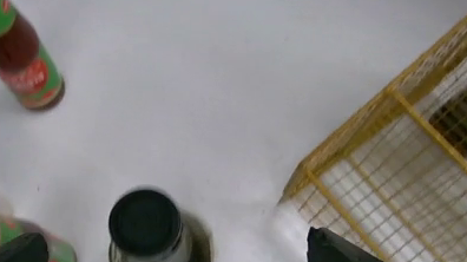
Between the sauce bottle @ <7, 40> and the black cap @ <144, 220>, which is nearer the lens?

The black cap.

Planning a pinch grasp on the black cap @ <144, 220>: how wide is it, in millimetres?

Approximately 31 millimetres.

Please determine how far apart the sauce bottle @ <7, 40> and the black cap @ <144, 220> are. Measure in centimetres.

Approximately 26.3 centimetres.

